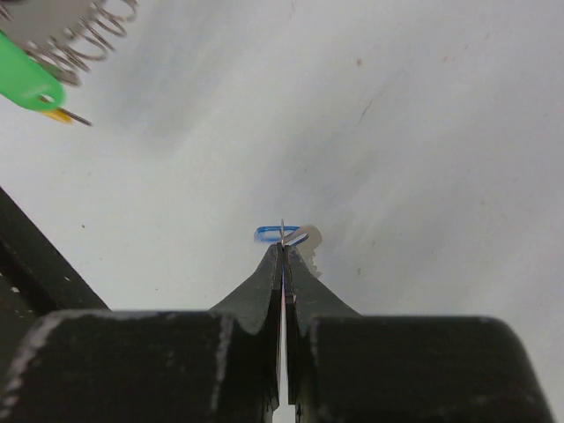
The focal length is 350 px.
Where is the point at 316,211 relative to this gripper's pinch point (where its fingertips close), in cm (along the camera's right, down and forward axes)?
(2.2, -1.8, 8.2)

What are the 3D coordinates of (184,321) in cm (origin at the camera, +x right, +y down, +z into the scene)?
(-1.0, 1.1, 3.4)

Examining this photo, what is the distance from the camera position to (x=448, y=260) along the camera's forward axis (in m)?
0.213

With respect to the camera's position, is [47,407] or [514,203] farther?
[514,203]

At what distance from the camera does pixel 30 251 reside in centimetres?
26.5

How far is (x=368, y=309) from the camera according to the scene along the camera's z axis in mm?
216

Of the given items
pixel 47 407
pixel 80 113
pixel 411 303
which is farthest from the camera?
pixel 80 113

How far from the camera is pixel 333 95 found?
243mm

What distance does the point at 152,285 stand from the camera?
242 millimetres

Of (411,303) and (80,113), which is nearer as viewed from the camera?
(411,303)

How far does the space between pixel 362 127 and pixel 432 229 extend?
3.24 inches

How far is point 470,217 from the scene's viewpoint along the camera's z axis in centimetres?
21.5

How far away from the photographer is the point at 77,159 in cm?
26.7

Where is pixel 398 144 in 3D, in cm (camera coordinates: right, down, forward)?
(7.5, -4.7, 23.0)

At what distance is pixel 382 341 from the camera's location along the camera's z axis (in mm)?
33

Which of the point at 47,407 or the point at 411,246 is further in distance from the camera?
the point at 411,246

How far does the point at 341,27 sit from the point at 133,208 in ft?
0.665

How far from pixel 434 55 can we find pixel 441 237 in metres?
0.126

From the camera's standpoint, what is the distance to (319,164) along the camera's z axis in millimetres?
237

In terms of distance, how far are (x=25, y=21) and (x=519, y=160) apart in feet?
0.909

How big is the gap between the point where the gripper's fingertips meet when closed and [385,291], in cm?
9.8

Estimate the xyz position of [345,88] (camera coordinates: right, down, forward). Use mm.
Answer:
(42, -89, 243)

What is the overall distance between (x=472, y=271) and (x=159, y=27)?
0.962ft

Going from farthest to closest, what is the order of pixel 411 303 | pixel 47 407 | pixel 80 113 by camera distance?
pixel 80 113, pixel 411 303, pixel 47 407

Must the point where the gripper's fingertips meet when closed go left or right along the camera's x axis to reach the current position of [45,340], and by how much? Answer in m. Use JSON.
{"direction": "left", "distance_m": 0.022}

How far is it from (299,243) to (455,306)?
103 millimetres

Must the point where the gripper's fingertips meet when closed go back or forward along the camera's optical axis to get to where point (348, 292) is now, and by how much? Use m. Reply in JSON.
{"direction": "forward", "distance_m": 0.070}
